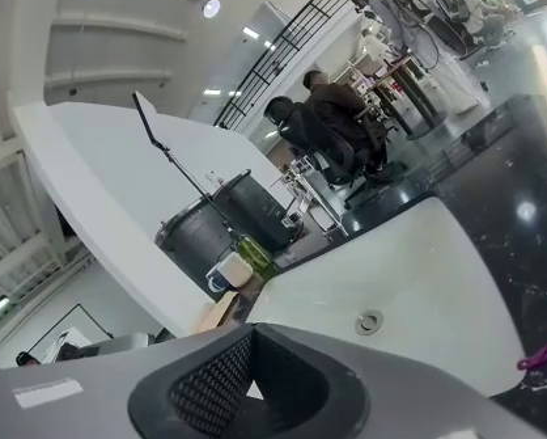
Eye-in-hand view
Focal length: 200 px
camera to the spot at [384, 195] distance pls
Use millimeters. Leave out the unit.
406
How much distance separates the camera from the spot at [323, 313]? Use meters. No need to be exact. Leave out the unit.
0.44
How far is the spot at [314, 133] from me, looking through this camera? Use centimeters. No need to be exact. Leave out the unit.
142
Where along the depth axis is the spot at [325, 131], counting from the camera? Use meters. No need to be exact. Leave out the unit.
1.38
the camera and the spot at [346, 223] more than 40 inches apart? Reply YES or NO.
NO.
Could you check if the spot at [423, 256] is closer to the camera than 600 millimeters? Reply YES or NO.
YES.
